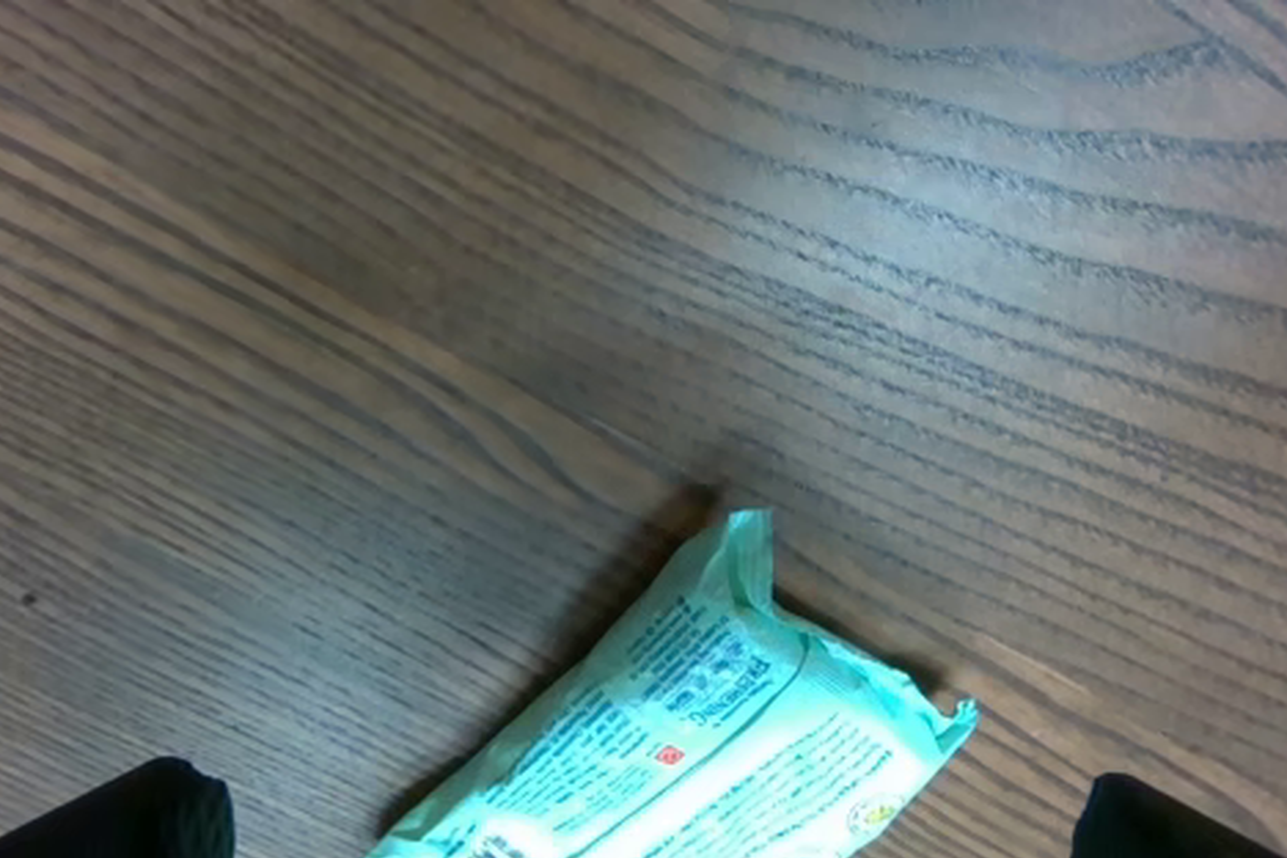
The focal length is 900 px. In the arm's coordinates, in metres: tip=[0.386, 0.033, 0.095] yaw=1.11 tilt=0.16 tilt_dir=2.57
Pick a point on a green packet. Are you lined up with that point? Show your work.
Green packet: at (724, 754)
Going straight down, the gripper lands at: (632, 514)
Offset right in the image ~ 0.019 m
Offset up in the image ~ -0.042 m
Image right, in the arm's axes = (cos(yaw), sin(yaw)) = (cos(1.11), sin(1.11)) = (0.445, 0.896)
Image up, in the arm's axes = (-sin(yaw), cos(yaw)) = (-0.896, 0.445)
Move = offset right * image right + offset up * image up = 0.019 * (0.445, 0.896) + (-0.042) * (-0.896, 0.445) = (0.046, -0.002) m
Goal = tip + move = (0.386, 0.033) + (0.046, -0.002) = (0.432, 0.031) m
Distance to move = sqrt(0.046**2 + (-0.002)**2) = 0.046 m
Lined up (within 0.02 m)? 0.046 >= 0.02, so no
